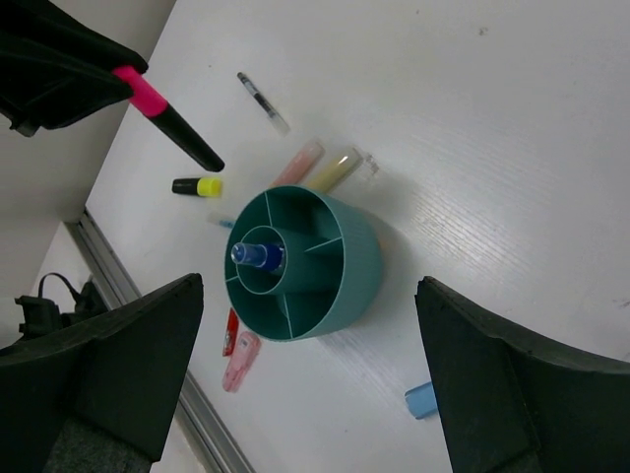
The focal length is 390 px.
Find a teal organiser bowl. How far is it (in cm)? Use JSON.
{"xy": [329, 281], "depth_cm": 38.9}
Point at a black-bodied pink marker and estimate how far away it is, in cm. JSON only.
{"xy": [148, 99], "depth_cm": 26.1}
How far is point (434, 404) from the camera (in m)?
0.349
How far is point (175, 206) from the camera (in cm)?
62.5
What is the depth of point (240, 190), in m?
0.543
